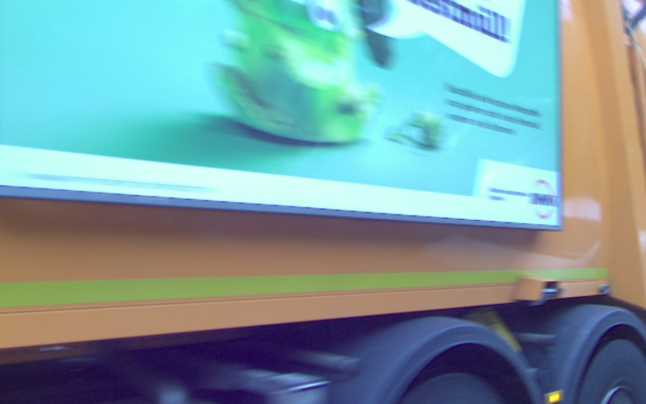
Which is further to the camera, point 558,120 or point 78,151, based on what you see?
point 558,120

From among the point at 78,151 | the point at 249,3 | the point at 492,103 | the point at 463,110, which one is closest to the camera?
the point at 78,151

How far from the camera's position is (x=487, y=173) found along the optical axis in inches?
86.6

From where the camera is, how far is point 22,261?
4.23ft

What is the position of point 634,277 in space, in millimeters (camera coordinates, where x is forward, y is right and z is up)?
(3342, 1719, -403)

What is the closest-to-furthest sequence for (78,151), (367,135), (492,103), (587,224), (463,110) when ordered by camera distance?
(78,151), (367,135), (463,110), (492,103), (587,224)

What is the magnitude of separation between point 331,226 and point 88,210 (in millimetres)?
661

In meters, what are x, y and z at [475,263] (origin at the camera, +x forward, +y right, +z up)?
(2.43, 0.62, -0.24)

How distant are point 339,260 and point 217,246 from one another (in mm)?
472

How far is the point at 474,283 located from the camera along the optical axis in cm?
248

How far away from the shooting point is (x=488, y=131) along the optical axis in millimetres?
2327

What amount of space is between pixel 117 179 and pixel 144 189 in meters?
0.07

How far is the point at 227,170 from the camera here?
156cm

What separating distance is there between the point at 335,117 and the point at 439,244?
2.12 feet

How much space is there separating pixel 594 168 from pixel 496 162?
0.95 metres

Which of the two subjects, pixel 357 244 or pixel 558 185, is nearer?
pixel 357 244

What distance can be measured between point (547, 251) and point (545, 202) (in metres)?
0.27

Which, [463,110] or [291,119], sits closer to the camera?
[291,119]

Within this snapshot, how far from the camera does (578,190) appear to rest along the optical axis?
296 centimetres

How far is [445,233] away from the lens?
7.30ft

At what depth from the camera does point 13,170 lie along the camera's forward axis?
1.09m

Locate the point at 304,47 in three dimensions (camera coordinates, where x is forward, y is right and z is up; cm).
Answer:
(151, -5, 36)

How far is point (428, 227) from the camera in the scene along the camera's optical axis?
2.07 metres
